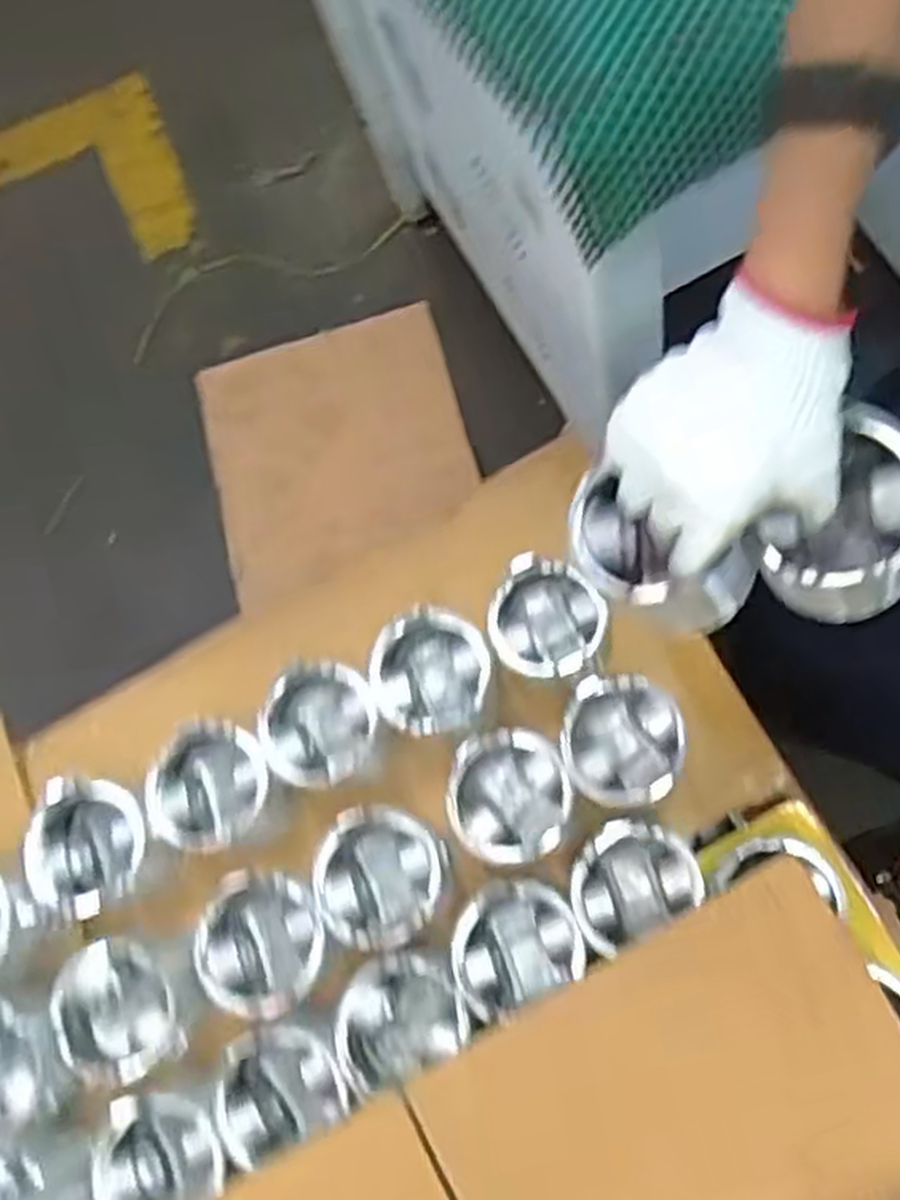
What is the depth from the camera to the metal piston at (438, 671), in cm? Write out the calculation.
Edge pixels: (427, 606), (427, 736)
Physical size across the line of sight ≈ 10.3 cm
Apparent size = 736 - 606 = 130 px
Focal length ≈ 980 px
Distance = focal length · physical size / apparent size = 980 · 10.3 / 130 = 77.6 cm
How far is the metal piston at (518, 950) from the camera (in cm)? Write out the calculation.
Edge pixels: (454, 977), (572, 914)
Physical size across the line of sight ≈ 9.8 cm
Apparent size = √((572 - 454)² + (977 - 914)²) = 134 px
Distance = focal length · physical size / apparent size = 980 · 9.8 / 134 = 71.7 cm
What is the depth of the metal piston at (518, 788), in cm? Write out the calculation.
Edge pixels: (510, 728), (510, 866)
Physical size across the line of sight ≈ 10.4 cm
Apparent size = 866 - 728 = 138 px
Distance = focal length · physical size / apparent size = 980 · 10.4 / 138 = 73.9 cm
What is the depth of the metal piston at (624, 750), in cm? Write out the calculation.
Edge pixels: (623, 674), (623, 810)
Physical size across the line of sight ≈ 10.4 cm
Apparent size = 810 - 674 = 136 px
Distance = focal length · physical size / apparent size = 980 · 10.4 / 136 = 74.9 cm
